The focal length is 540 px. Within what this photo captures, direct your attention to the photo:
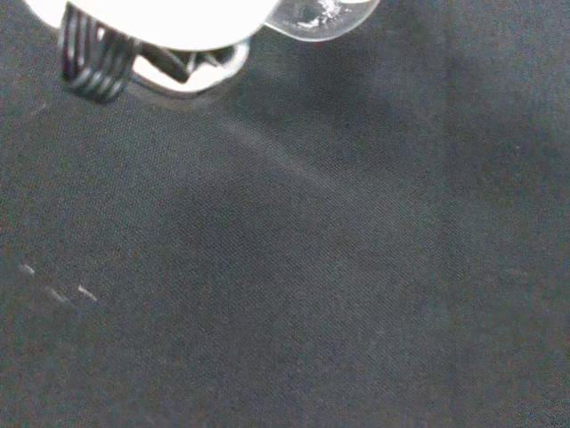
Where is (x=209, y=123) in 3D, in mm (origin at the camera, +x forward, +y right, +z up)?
(157, -22, 26)

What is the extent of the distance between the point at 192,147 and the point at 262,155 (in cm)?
2.0

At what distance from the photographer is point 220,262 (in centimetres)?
14.5

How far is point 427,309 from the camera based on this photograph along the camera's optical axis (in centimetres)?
15.4

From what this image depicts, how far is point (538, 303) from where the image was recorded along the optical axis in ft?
0.54

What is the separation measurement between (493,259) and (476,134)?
42 mm

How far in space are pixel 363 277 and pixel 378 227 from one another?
0.02 meters

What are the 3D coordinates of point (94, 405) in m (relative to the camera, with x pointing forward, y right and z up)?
(0.128, -0.045, -0.044)

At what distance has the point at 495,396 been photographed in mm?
151

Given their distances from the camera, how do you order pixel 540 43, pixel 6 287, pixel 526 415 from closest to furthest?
pixel 6 287
pixel 526 415
pixel 540 43

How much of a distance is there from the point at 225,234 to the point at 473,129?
8.9cm

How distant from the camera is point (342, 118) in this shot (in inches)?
6.63

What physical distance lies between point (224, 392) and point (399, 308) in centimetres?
5.3

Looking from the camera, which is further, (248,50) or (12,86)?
(248,50)

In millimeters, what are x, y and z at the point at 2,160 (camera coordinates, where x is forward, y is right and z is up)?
(141, -73, 14)

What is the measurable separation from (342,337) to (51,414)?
73mm

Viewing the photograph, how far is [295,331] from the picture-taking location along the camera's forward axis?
14.4 cm

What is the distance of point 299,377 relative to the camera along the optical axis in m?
0.14

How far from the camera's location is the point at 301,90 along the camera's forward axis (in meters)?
0.17

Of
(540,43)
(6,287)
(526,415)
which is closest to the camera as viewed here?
(6,287)

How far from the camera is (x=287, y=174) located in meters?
0.16

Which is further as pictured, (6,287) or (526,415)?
(526,415)

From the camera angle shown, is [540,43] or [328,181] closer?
[328,181]
